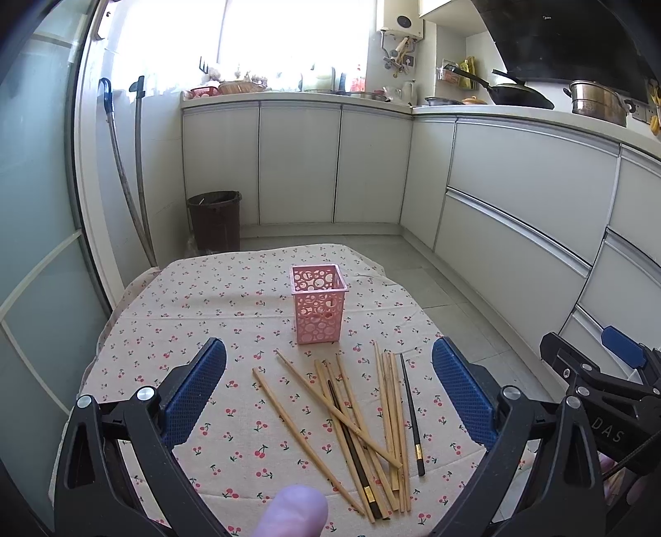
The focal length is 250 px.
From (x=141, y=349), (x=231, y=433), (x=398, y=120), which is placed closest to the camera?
(x=231, y=433)

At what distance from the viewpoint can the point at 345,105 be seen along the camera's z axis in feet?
3.59

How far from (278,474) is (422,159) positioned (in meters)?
1.35

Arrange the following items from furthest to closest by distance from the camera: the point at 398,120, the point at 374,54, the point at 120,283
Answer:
1. the point at 374,54
2. the point at 398,120
3. the point at 120,283

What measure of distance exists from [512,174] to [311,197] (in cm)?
97.6

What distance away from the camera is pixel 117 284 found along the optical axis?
16.70 inches

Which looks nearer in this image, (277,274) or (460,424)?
(460,424)

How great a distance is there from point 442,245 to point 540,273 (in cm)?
54.9

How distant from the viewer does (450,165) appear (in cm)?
95.5

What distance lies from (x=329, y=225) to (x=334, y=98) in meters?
0.70

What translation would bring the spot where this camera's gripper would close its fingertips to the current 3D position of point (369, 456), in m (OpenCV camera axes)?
(0.045, 0.178, 0.100)

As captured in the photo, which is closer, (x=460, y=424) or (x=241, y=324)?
(x=460, y=424)

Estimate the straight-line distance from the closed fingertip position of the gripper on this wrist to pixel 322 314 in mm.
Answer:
237

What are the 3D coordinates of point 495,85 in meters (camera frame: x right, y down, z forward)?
(0.716, -0.800, 0.710)

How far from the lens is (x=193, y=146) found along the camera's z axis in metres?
1.03

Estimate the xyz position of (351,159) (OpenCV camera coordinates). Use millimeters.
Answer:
(112, -576, 1248)

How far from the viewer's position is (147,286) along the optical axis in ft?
1.58

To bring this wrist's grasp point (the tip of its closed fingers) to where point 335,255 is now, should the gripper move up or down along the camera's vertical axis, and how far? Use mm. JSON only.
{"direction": "up", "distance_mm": 70}

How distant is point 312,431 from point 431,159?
3.994 feet

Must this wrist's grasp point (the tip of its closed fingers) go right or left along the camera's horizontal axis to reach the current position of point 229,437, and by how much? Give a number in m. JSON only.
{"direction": "left", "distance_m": 0.119}

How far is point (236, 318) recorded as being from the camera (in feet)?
1.41

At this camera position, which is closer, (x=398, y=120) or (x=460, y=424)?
(x=460, y=424)

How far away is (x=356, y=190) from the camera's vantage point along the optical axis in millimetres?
1342

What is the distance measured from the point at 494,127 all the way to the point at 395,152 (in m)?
0.66

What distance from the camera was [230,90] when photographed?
101.6 centimetres

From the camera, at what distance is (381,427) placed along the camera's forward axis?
0.875 feet

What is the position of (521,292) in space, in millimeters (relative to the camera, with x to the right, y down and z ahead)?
(612, 73, 649)
